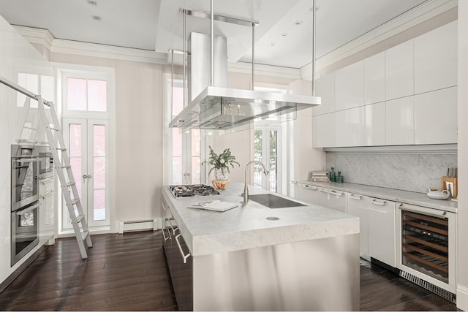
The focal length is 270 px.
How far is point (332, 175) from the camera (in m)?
4.562
